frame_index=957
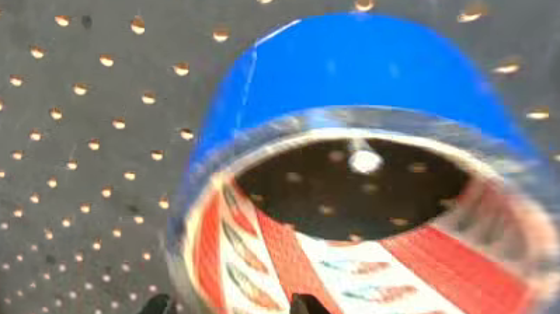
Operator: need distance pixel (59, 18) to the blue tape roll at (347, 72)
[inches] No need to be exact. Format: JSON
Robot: {"estimate_in": 4}
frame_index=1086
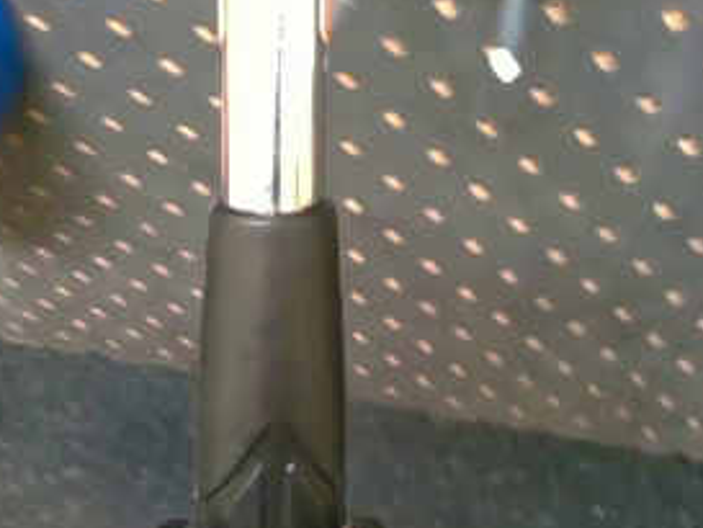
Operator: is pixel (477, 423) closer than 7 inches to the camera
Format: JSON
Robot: {"estimate": false}
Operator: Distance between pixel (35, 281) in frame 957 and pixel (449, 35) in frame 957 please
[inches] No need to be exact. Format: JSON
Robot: {"estimate_in": 10}
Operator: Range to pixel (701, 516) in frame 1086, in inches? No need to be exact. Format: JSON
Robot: {"estimate_in": 13}
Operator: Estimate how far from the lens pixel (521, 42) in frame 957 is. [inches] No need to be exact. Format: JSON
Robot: {"estimate_in": 5}
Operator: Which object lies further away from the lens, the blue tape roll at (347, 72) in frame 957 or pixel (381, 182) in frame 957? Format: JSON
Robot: {"estimate": "pixel (381, 182) in frame 957"}
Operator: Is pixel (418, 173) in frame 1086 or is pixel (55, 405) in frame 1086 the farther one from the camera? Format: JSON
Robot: {"estimate": "pixel (55, 405) in frame 1086"}
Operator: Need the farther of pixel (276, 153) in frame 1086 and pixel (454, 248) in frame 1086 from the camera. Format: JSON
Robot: {"estimate": "pixel (454, 248) in frame 1086"}
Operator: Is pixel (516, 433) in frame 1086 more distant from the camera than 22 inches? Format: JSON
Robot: {"estimate": false}
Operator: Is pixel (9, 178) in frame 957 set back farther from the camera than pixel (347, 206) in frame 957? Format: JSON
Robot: {"estimate": true}
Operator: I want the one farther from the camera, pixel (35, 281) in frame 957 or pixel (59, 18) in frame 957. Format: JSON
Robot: {"estimate": "pixel (35, 281) in frame 957"}
